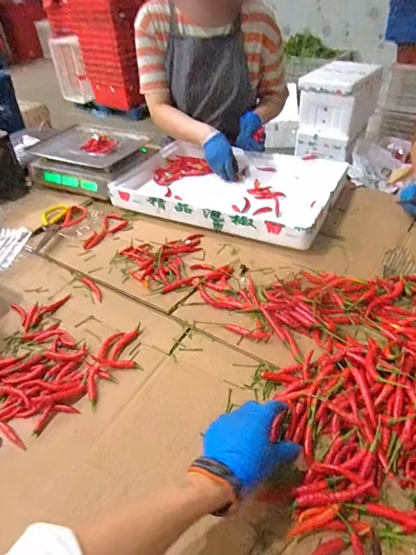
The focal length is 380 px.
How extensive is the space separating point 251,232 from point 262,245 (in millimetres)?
37

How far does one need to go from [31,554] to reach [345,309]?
0.55 metres

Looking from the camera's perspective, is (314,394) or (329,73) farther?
(329,73)

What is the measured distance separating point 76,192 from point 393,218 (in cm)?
82.5

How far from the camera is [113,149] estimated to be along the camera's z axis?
1.05 m

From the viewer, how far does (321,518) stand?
426 mm

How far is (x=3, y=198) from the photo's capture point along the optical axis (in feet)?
3.62

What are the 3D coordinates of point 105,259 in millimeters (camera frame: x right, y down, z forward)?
(-221, -39, 820)

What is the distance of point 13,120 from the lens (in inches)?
81.26

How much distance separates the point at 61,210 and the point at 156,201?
10.30 inches

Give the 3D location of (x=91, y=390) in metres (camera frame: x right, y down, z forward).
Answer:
(-0.178, 0.172, 0.578)

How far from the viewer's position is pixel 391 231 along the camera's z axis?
84.6cm

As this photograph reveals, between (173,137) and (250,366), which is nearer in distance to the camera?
(250,366)

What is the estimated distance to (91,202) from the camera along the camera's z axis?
3.382 feet

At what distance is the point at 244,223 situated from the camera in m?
0.81

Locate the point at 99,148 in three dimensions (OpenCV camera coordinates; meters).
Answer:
(-0.299, -0.357, 1.048)

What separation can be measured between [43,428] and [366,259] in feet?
2.16

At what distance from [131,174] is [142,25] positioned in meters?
0.40

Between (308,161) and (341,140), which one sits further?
(341,140)

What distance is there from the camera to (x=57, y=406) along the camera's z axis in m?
0.56

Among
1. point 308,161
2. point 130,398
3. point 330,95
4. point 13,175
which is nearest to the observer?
point 130,398

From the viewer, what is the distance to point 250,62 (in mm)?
1026

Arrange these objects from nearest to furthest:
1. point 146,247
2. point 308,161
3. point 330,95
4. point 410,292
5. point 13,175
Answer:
point 410,292 → point 146,247 → point 308,161 → point 13,175 → point 330,95
